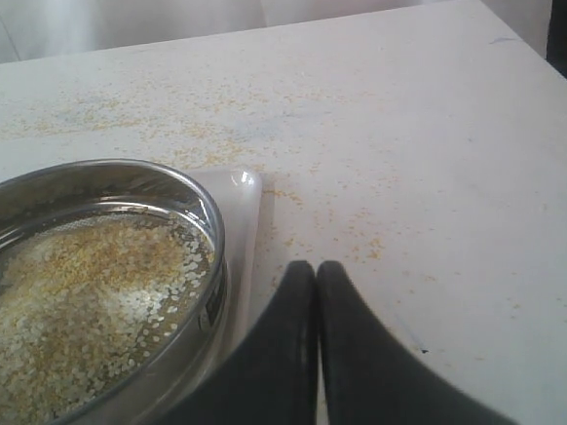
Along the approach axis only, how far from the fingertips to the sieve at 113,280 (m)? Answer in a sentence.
Only counting the approach direction, the sieve at 113,280 is forward of the fingertip plane by 0.178 metres.

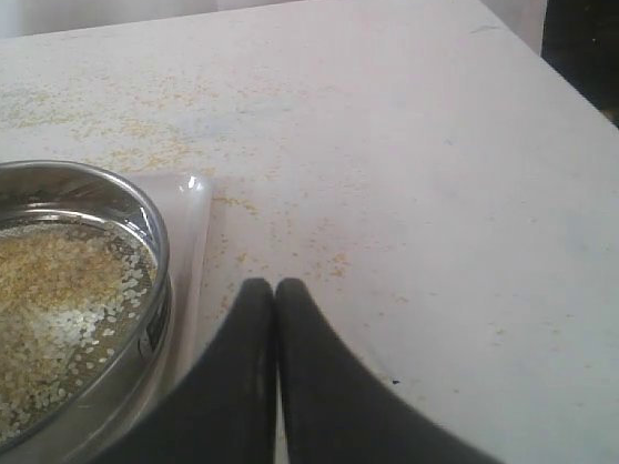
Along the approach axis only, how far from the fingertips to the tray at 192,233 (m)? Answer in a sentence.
Only counting the approach direction, the tray at 192,233 is forward of the fingertip plane by 0.229 metres.

